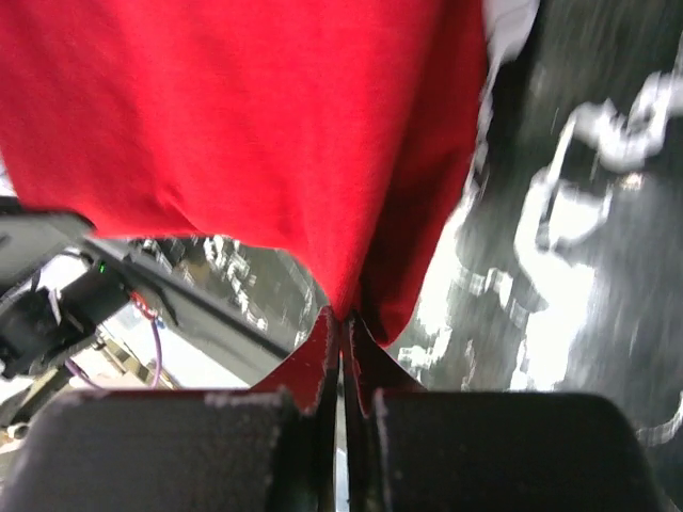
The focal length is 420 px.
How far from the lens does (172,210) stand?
8.60 inches

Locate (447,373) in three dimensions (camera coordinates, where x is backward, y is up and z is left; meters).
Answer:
(-0.229, -0.062, -0.056)

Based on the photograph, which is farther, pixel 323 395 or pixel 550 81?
pixel 550 81

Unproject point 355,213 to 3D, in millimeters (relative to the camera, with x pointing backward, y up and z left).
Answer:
(-130, 14, -3)

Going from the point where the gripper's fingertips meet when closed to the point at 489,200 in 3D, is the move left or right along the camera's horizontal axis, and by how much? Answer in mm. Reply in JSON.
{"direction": "right", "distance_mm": 51}

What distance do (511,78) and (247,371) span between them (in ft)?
1.39

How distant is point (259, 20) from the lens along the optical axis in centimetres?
13.7

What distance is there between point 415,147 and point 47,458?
125 mm

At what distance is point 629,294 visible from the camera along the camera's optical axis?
0.441 ft

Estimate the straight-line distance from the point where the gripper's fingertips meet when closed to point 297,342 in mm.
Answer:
190

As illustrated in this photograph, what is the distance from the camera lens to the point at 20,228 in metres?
0.21

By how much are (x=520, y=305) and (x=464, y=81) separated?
3.56 inches

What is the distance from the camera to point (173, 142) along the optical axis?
18.8 cm

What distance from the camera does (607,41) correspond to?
9.7 centimetres

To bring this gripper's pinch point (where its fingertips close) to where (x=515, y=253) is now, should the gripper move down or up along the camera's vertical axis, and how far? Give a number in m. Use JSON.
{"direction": "up", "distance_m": 0.022}

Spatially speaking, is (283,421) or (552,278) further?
(552,278)

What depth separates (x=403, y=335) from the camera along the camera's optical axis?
23.2 centimetres

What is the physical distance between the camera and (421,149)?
13.6cm

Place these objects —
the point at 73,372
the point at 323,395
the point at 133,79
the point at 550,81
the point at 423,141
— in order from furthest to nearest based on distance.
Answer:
the point at 73,372 > the point at 133,79 > the point at 423,141 > the point at 550,81 > the point at 323,395

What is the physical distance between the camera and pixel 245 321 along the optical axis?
370 millimetres

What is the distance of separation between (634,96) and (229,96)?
0.439 feet

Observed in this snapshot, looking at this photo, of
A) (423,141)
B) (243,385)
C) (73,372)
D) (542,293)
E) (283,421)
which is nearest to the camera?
(283,421)

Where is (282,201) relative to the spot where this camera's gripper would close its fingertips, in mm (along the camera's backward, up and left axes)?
(-36, 46, 26)

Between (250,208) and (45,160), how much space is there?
10.4cm

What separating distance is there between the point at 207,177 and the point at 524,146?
135 millimetres

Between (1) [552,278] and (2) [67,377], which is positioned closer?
(1) [552,278]

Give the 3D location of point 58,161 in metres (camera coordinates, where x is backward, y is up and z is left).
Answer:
(-0.201, 0.048, 0.140)
